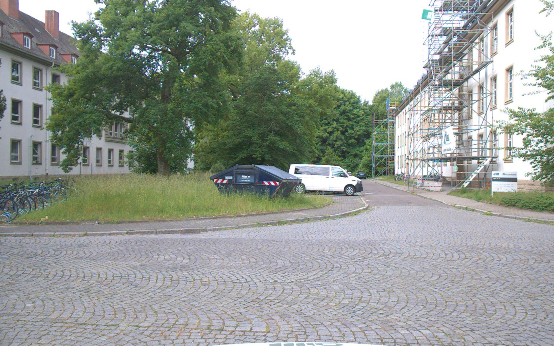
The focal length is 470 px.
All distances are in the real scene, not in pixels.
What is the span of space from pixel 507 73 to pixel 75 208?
26580 mm

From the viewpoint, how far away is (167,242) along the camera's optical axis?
996 cm

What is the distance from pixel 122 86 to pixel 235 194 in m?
23.6

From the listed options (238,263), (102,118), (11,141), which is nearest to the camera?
(238,263)

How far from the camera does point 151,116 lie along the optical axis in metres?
32.3

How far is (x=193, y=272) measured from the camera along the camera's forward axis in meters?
6.94

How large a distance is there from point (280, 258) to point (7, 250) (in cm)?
547

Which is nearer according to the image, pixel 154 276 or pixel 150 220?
pixel 154 276

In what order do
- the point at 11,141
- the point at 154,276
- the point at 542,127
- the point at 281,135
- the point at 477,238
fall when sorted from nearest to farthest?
1. the point at 154,276
2. the point at 477,238
3. the point at 542,127
4. the point at 11,141
5. the point at 281,135

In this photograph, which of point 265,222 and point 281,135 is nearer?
point 265,222

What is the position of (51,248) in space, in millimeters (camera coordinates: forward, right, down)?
(9230, -4555, 1484)

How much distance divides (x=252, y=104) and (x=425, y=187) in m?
19.1

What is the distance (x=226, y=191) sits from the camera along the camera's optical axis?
1691 cm

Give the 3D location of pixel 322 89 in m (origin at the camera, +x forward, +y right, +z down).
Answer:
(59.17, 5.24, -9.75)

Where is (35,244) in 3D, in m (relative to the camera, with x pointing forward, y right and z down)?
(10.13, -5.34, 1.53)

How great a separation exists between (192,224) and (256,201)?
4030mm

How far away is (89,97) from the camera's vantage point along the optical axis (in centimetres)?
3417

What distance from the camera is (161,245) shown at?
9446 millimetres

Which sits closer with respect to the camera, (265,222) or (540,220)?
(265,222)

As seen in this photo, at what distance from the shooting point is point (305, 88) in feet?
198

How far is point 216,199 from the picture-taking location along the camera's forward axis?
1698cm

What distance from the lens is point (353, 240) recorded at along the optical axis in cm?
1014

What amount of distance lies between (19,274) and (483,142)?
3335cm
